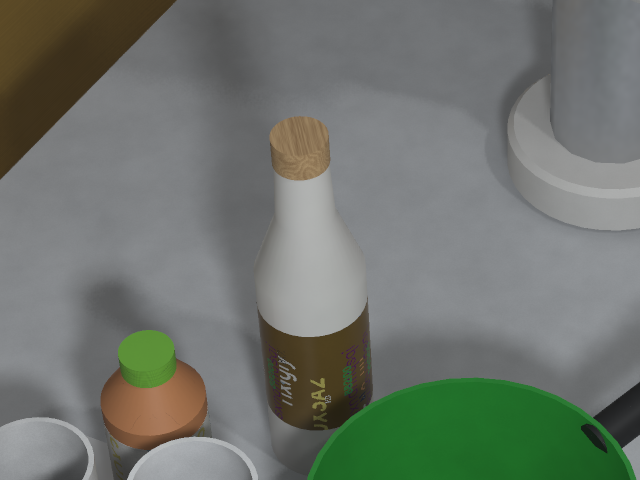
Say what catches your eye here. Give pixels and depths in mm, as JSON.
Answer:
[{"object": "bottle", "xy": [310, 301], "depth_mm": 1215}]

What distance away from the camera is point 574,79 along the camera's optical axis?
140.1 centimetres

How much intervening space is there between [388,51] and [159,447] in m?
0.453

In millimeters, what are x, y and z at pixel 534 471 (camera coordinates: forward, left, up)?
(1261, -116, -126)

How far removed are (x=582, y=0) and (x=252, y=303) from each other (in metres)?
0.270

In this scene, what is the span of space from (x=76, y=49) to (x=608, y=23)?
1.983 ft

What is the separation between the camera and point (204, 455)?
1225 mm

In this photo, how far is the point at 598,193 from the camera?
4.656 feet

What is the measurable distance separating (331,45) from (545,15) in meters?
0.149

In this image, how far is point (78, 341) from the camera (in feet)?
4.588

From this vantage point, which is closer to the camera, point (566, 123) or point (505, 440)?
point (505, 440)

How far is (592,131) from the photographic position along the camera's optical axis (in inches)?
55.93

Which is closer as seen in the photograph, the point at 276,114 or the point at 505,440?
the point at 505,440

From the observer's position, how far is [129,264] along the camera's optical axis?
4.737 feet

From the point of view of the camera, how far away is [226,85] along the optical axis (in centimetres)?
156.3

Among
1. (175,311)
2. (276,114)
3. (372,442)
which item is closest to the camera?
(372,442)

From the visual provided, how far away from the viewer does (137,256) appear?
4.752ft

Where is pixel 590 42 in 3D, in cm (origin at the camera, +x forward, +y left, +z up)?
(137.4, -16.0, 11.7)
